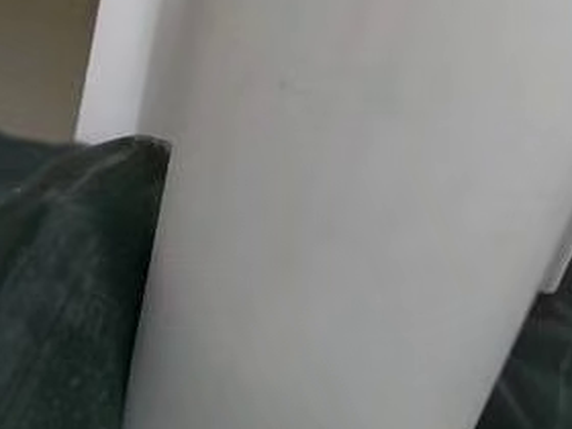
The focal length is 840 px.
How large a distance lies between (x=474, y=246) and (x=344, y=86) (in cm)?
1.7

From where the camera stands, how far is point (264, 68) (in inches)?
2.45

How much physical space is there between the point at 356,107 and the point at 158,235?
0.093ft

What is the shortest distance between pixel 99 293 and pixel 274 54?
1.01 inches

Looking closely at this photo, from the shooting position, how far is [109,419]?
0.07 metres

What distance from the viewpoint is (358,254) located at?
66mm

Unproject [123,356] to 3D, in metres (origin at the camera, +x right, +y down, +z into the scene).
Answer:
(-0.014, 0.012, 0.075)

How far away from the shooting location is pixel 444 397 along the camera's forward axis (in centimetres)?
8.0

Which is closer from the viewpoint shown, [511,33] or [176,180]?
[511,33]

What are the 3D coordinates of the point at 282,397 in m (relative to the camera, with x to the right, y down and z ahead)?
(0.000, 0.016, 0.077)

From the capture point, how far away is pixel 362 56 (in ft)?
0.19

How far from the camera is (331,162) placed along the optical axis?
6.3 cm

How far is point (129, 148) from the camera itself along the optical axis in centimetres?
8.4

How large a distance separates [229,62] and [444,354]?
0.03 m

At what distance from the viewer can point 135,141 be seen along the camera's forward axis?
0.09 metres

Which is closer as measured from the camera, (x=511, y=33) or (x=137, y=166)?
(x=511, y=33)

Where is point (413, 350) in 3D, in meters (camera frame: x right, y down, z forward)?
(0.011, 0.012, 0.073)

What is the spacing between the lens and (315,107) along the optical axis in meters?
0.06

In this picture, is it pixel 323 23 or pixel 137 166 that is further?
pixel 137 166
